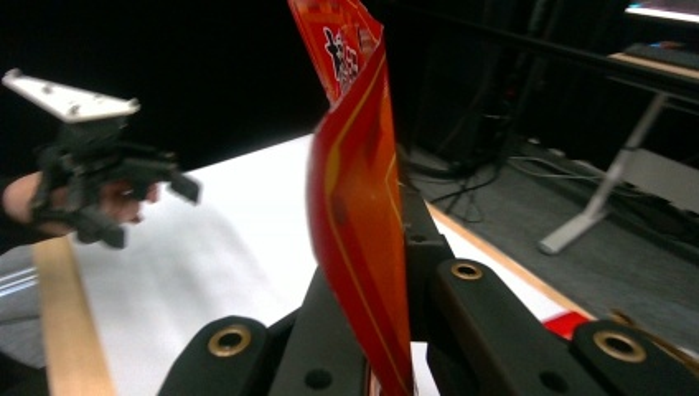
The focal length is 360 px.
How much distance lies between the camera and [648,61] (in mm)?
1101

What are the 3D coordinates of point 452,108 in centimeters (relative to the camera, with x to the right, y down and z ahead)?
(46.8, -40.1, 161.2)

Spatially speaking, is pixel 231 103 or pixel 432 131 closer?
pixel 231 103

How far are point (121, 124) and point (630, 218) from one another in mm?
2085

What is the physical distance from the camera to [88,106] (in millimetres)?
318

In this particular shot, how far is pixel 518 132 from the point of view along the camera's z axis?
5.486 ft

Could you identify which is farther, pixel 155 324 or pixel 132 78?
pixel 132 78

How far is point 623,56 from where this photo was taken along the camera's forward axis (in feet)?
3.69

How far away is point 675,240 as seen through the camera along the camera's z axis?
5.259ft

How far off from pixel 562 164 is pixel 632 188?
1.142ft

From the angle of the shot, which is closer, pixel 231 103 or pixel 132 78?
pixel 132 78

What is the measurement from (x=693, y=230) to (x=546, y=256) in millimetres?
782

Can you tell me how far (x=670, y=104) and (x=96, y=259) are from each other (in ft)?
5.80

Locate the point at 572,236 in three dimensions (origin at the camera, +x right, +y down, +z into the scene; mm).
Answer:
(971, 171, 1543)

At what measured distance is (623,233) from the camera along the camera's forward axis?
1.62 metres

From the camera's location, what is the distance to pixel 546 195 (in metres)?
1.82

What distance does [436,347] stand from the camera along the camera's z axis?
0.252ft

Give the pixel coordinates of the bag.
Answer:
(360, 207)
